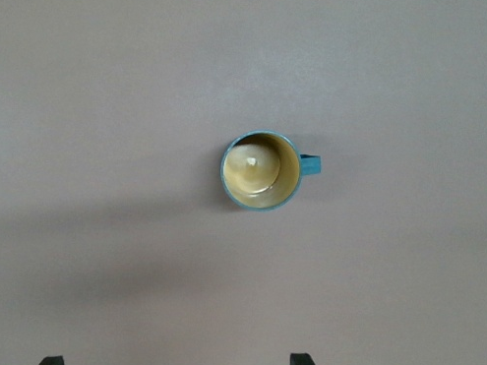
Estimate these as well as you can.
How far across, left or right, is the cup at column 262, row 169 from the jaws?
right: 0.088 meters
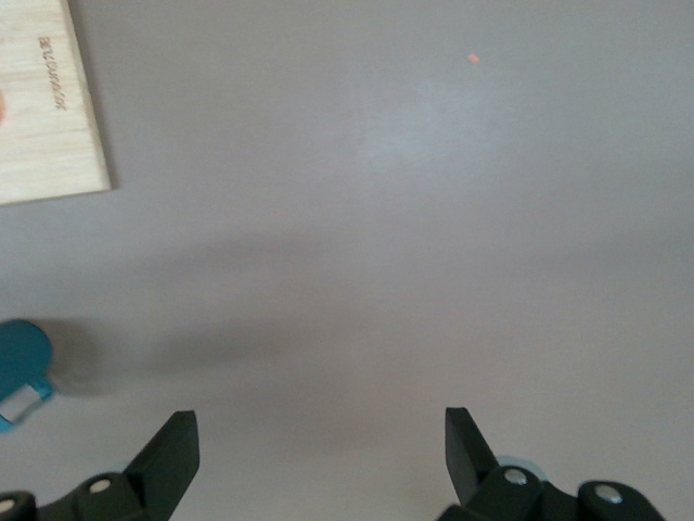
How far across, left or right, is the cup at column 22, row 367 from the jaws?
left: 0.331 meters
